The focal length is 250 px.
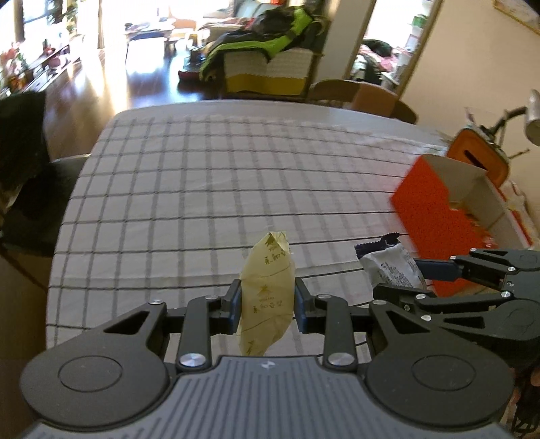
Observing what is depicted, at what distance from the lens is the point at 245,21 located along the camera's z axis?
210.9 cm

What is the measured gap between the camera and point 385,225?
375mm

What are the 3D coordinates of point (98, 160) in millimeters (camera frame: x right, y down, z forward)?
(-285, -110, 347)

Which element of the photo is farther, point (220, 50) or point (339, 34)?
point (339, 34)

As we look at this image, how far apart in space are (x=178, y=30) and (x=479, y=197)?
4474 mm

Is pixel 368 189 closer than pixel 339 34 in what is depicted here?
Yes

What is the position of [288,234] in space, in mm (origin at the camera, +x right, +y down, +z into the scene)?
(27, 12, 328)

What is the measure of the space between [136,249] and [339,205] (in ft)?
0.966

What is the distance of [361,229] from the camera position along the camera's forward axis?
360mm

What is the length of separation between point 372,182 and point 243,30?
1812mm

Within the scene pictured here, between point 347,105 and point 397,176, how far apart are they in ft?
1.500

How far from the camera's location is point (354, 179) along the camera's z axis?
1.409ft

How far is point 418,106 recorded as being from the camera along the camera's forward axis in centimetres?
104.2

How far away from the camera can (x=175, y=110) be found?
1.527 feet

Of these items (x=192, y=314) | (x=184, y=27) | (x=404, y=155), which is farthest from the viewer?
(x=184, y=27)

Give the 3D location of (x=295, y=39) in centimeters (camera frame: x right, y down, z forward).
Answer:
(21.4, -141.8, 154.0)

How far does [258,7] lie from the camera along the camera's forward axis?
2.341 m

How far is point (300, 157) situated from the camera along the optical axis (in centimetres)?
43.6

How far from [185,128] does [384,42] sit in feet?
12.327

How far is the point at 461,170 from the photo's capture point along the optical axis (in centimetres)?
39.3

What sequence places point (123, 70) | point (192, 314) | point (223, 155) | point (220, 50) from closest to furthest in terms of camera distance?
point (192, 314)
point (223, 155)
point (220, 50)
point (123, 70)

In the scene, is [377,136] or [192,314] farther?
[377,136]

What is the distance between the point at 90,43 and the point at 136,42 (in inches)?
39.42
